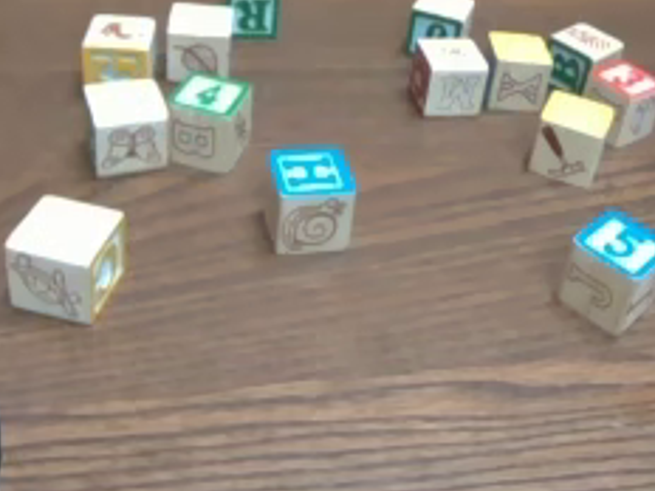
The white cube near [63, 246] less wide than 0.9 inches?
No.
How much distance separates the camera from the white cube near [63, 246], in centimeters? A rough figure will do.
It's roughly 31 centimeters from the lens.
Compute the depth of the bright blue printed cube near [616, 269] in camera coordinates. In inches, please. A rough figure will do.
About 14 inches.
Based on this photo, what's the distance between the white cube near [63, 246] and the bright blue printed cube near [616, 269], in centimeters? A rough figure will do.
Best guess: 20 centimeters.
